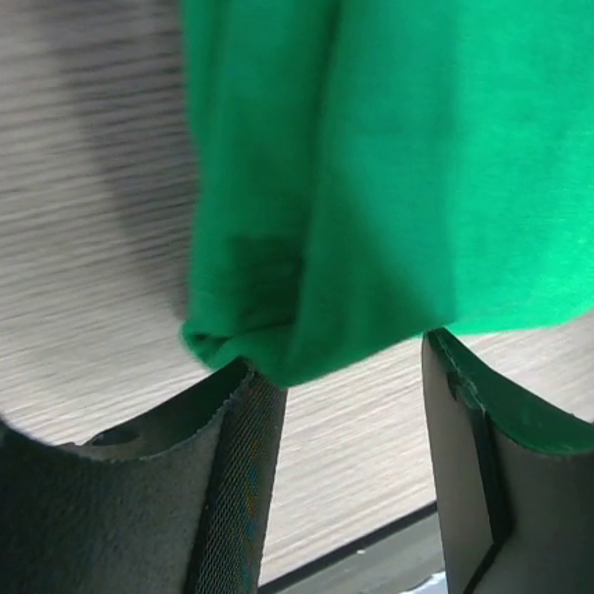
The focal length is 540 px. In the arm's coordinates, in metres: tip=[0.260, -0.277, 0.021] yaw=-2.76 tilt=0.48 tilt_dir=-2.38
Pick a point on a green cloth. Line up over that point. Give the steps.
Green cloth: at (458, 131)
Going straight down, the gripper lands at: (357, 332)
Gap right in the image ≈ 0.018 m
Gap up in the image ≈ 0.061 m
Image right, in the arm's axes = (cos(yaw), sin(yaw)) = (cos(-2.76), sin(-2.76)) = (-0.928, -0.372)
Image up, in the arm's axes = (-sin(yaw), cos(yaw)) = (0.372, -0.928)
Move = gap right × image right + gap up × image up = 0.018 × (-0.928, -0.372) + 0.061 × (0.372, -0.928) = (0.006, -0.063) m
Goal = tip + move = (0.260, -0.277) + (0.006, -0.063) = (0.266, -0.340) m
Length of the move = √(0.006² + (-0.063)²) = 0.063 m
Lined up before the move (within 0.02 m)? 0.063 ≥ 0.02, so no
